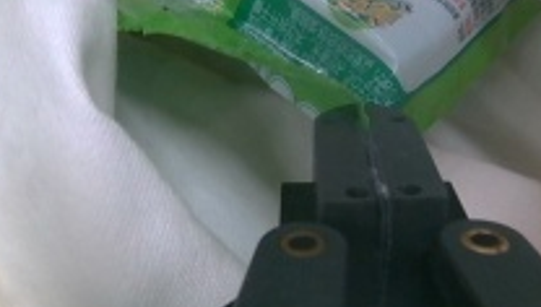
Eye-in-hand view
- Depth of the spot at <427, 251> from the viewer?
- 75 millimetres
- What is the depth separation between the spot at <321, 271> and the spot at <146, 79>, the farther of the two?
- 102 millimetres
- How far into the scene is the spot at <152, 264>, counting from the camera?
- 94 millimetres
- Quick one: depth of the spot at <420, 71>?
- 133 millimetres
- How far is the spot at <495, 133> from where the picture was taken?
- 151 millimetres
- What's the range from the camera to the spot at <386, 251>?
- 77 millimetres
